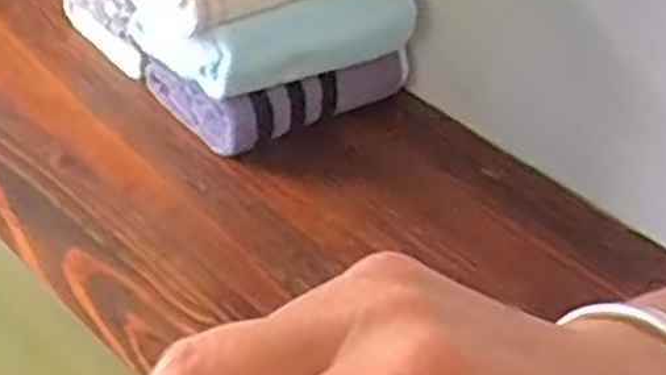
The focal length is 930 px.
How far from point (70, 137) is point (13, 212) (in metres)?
0.09

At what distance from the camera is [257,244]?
2.078ft

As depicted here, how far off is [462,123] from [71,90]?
0.32 metres

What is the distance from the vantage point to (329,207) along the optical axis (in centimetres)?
66.4

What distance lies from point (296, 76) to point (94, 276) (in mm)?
212

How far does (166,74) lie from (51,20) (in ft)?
0.58

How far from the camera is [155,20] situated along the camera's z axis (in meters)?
0.68

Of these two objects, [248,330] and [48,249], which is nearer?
[248,330]

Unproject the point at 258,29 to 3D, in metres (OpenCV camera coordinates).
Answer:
(-0.052, -0.110, 0.639)

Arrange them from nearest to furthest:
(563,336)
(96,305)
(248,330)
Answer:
1. (248,330)
2. (563,336)
3. (96,305)

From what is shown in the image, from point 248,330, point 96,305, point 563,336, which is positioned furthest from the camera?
point 96,305

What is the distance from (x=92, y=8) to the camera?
2.490 feet

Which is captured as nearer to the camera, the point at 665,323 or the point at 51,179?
the point at 665,323

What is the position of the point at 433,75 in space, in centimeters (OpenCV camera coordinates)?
(8.3, -9.3, 77.3)

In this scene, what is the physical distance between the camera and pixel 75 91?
0.75 meters

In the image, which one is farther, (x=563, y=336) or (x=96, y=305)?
(x=96, y=305)

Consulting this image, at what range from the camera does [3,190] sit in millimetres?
650

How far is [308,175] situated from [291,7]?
0.422 feet

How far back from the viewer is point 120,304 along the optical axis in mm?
575

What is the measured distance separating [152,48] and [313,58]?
0.13 m

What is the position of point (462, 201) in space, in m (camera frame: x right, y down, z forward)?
(0.095, 0.010, 0.695)

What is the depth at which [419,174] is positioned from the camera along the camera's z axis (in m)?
0.71

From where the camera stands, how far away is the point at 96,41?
2.603 ft
